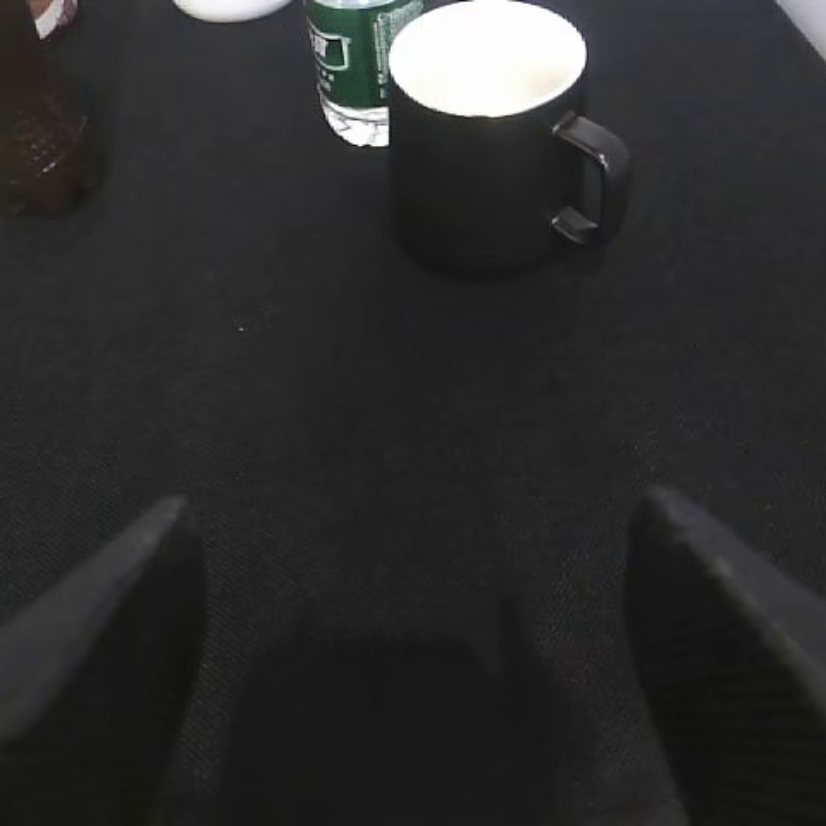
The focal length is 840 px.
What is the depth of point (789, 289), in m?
0.323
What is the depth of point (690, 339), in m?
0.313
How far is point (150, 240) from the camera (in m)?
0.365
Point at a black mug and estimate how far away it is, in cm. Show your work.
Location: (493, 136)
Opposite edges: (389, 139), (618, 139)
Span in pixels = 618 - 389 = 229 px
True span ≈ 8.3 cm
Distance from the camera = focal length · true span / span in pixels = 840 · 8.3 / 229 = 30.4 cm
